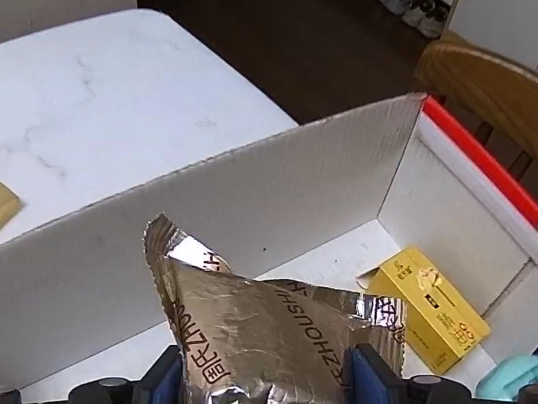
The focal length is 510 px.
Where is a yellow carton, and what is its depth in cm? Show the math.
Pixel: (444, 326)
Opposite edges: (384, 262), (465, 354)
Apparent span = sqrt((465 - 384)**2 + (354 - 262)**2) = 123 px
Real span ~ 6.9 cm
Depth = focal length * real span / apparent span = 510 * 6.9 / 123 = 28.6 cm
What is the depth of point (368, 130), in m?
0.262
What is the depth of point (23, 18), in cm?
106.9
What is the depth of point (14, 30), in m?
1.073
